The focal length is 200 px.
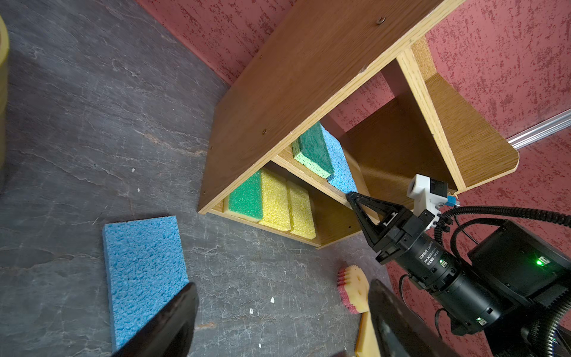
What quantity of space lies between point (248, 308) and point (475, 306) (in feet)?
0.95

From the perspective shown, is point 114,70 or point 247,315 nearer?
point 247,315

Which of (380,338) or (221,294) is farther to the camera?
(221,294)

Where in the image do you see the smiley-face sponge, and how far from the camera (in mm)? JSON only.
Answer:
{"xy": [355, 288], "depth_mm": 492}

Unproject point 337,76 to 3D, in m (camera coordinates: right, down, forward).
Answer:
(0.052, -0.089, 0.192)

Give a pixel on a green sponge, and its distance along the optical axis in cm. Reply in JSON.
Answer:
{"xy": [247, 197], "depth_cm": 36.2}

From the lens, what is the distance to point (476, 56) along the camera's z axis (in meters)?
0.53

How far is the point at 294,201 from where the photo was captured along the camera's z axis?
470 mm

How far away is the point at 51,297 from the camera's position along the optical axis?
0.18 meters

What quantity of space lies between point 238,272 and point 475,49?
0.76m

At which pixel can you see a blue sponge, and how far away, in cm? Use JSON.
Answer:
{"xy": [142, 272], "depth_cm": 22.8}

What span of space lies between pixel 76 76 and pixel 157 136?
0.12 metres

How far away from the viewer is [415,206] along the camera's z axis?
0.32m

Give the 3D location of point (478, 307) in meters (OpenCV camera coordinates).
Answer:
(0.221, 0.137, 0.227)

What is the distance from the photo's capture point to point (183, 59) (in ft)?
1.56

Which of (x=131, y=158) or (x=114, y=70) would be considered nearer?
(x=131, y=158)

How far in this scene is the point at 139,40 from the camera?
40.0 centimetres

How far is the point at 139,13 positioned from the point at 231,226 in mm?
476

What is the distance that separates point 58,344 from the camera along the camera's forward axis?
17.4cm

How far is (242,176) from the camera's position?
0.863 feet
